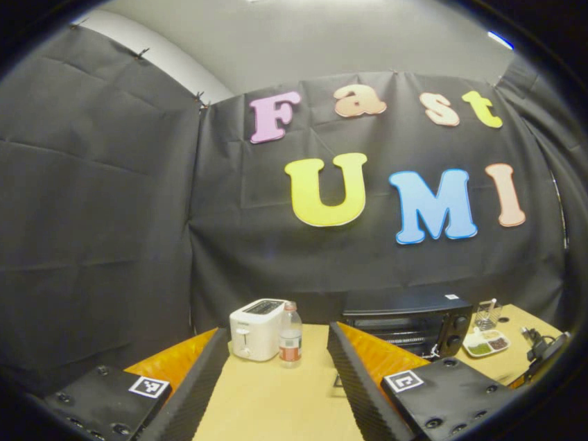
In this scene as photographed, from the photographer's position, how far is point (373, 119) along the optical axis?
36.09 inches

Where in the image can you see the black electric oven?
[408,320]

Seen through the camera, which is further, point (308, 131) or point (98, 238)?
point (308, 131)

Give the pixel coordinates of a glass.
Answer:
(485, 315)

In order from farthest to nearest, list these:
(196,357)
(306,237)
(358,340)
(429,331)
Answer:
(306,237) → (429,331) → (358,340) → (196,357)

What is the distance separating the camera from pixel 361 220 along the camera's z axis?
0.859 metres

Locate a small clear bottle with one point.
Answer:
[289, 334]

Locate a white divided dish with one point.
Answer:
(487, 344)

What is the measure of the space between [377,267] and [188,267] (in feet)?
2.763

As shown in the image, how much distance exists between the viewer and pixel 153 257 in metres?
0.762

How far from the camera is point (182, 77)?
1.676m

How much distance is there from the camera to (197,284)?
99.8cm

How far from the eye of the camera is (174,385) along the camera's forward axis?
0.060 meters

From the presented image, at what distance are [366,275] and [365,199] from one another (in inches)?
13.43

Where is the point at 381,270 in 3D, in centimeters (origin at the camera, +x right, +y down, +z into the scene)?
(34.4, 21.7, 80.1)

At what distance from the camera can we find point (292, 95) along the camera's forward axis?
3.603 feet

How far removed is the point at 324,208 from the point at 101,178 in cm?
89.1

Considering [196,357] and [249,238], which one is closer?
[196,357]

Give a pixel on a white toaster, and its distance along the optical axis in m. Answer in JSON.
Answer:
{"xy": [256, 328], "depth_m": 0.546}

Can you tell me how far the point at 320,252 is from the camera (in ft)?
2.905

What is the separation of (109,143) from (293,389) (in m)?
1.123

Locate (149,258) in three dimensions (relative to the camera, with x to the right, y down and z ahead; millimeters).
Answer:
(-577, 169, 742)
